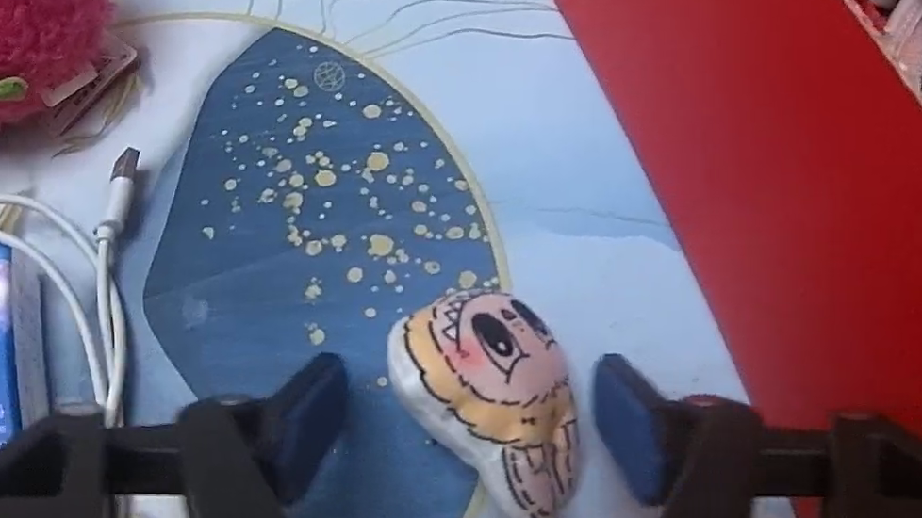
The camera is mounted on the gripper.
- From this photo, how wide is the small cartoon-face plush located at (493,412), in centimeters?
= 3.2
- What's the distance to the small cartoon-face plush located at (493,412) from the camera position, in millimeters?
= 135
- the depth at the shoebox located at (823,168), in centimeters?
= 11.5
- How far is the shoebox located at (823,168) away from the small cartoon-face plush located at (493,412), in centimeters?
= 7.8
